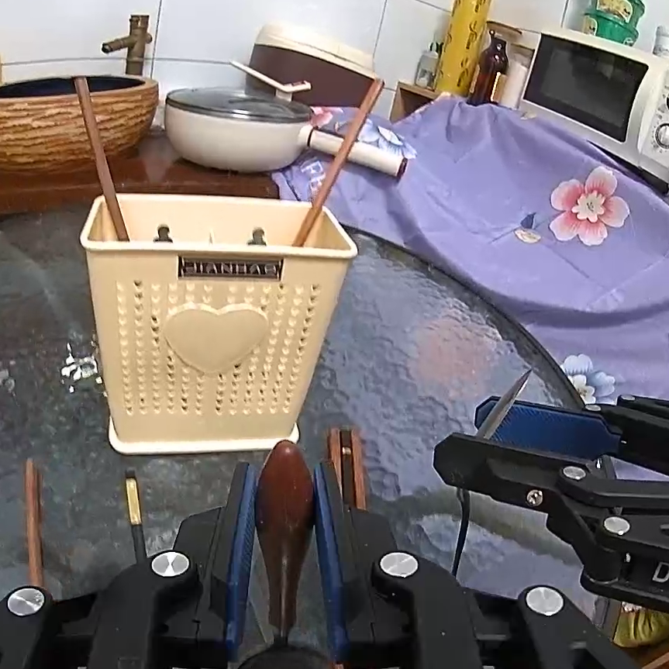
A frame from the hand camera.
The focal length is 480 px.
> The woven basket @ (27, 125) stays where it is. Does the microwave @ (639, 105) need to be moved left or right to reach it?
left
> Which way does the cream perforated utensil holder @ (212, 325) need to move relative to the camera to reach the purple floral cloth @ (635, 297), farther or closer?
farther
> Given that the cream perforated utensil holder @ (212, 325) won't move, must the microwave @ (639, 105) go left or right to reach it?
left
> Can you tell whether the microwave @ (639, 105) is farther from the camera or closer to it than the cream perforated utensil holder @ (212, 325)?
farther
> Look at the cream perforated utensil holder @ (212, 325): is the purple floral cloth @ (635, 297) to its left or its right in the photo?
right
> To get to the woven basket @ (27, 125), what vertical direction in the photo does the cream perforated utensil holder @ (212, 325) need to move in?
up
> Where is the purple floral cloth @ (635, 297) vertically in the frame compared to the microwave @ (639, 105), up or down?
down
